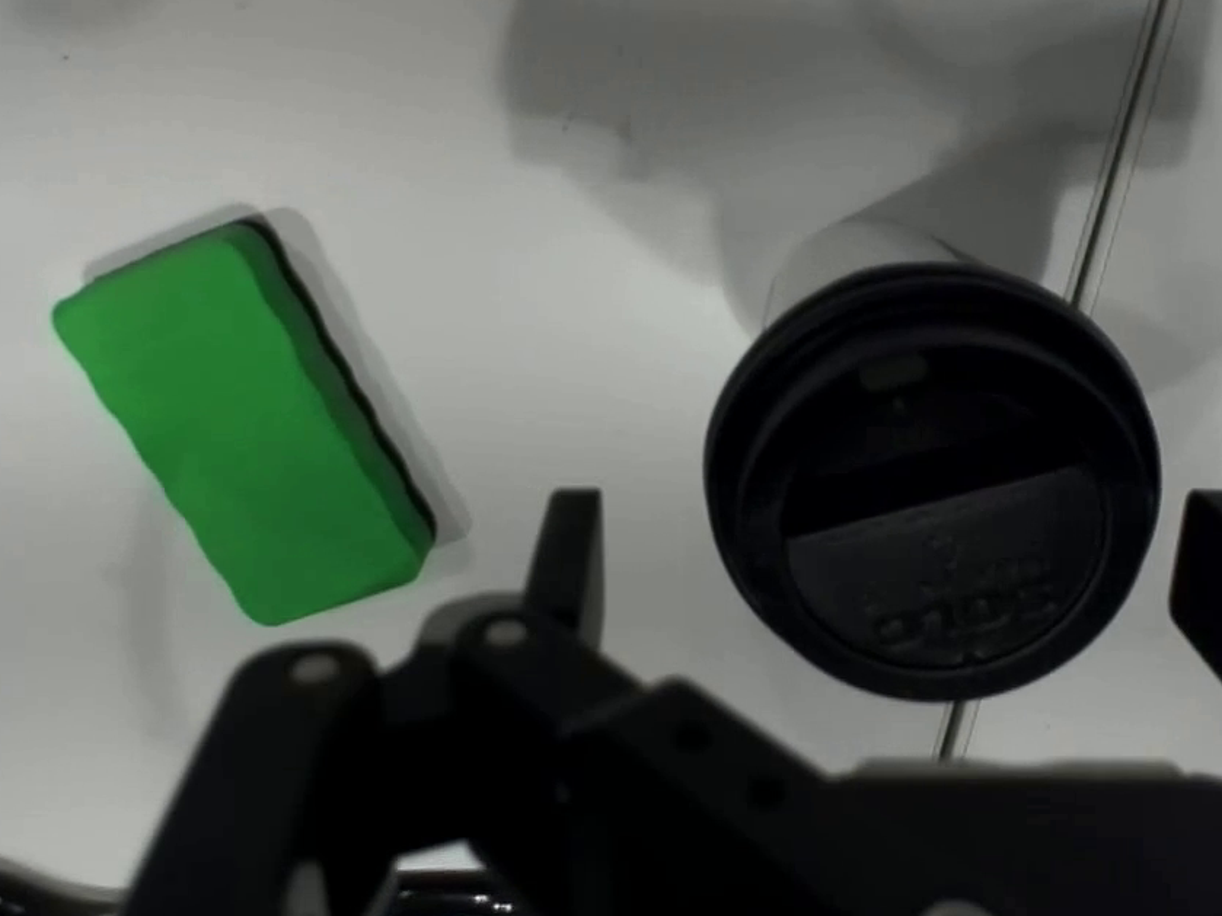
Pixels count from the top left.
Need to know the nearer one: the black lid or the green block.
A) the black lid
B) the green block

A) the black lid

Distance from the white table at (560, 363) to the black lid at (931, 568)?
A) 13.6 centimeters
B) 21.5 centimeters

A) 13.6 centimeters

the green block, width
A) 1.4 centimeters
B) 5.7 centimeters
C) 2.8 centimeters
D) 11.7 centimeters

B) 5.7 centimeters

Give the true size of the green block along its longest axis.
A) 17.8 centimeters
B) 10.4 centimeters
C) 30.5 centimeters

B) 10.4 centimeters

